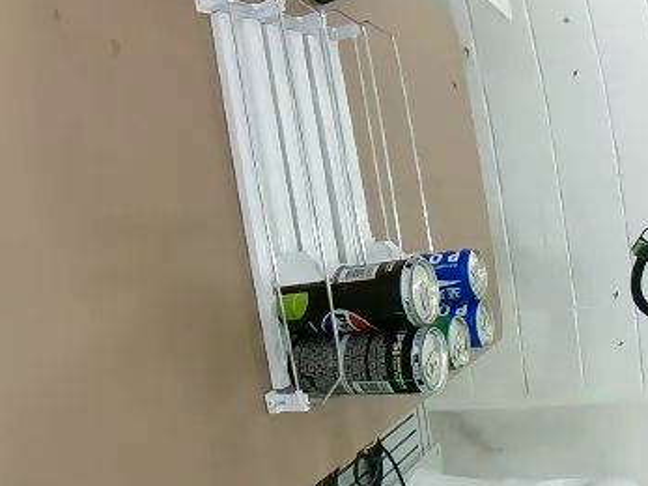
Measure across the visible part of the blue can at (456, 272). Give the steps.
True size ≈ 5.1 cm
Opposite edges: (454, 251), (461, 301)
Size in pixels = √((461 - 454)² + (301 - 251)²) = 50 px
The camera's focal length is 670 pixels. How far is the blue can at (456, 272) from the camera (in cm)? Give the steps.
Distance = focal length · true size / size in pixels = 670 · 5.1 / 50 = 68.3 cm
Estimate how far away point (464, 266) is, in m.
0.671
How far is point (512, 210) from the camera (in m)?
2.060
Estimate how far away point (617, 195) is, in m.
1.901
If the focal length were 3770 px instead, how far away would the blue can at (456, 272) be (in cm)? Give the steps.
Distance = focal length · true size / size in pixels = 3770 · 5.1 / 50 = 384.5 cm
